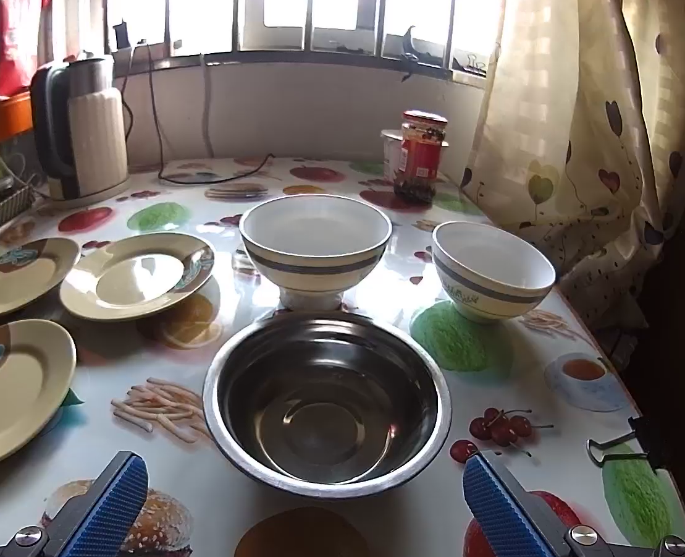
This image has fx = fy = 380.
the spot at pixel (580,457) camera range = 201 millimeters.
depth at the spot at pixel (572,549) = 55 millimeters.
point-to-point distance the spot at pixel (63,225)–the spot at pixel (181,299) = 321 millimeters.
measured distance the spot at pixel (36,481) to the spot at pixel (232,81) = 732 millimeters.
